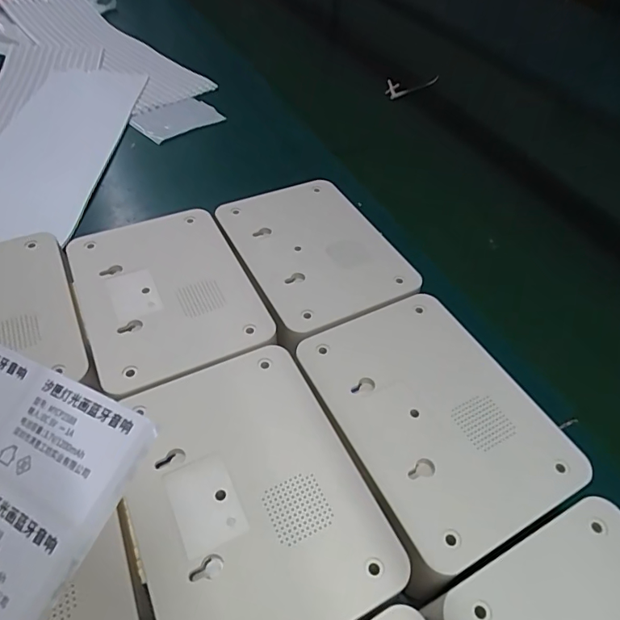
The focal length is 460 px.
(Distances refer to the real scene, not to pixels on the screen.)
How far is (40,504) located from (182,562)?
0.330 feet

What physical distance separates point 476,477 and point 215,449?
12.9 cm

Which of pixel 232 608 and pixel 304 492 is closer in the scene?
pixel 232 608

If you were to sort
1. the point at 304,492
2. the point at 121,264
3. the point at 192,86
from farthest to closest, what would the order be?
1. the point at 192,86
2. the point at 121,264
3. the point at 304,492

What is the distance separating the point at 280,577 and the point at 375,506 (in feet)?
0.170

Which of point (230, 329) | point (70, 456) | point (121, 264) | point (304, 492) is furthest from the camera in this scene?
point (121, 264)

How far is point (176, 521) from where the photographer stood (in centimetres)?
20.5

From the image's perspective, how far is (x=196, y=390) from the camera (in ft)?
0.819

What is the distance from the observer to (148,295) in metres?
0.291

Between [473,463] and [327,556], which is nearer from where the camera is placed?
[327,556]

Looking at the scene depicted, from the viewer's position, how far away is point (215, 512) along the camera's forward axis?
0.209 metres

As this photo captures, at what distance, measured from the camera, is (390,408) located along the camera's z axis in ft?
0.808

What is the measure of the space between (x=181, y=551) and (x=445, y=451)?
0.434 feet

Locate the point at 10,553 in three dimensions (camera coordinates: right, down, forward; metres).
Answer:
(-0.072, 0.058, 0.110)

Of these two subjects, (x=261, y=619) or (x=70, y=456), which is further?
(x=261, y=619)

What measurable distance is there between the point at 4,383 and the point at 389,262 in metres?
0.238

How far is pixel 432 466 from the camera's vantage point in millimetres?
228

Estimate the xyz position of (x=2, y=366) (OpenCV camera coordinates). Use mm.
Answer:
(-92, 17, 138)

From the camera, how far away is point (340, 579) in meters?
0.194

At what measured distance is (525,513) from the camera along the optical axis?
8.45 inches

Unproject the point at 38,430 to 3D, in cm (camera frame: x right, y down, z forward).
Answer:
(-7.4, 3.3, 12.6)

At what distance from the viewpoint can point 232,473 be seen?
22.1 cm

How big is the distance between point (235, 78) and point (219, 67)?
0.122m
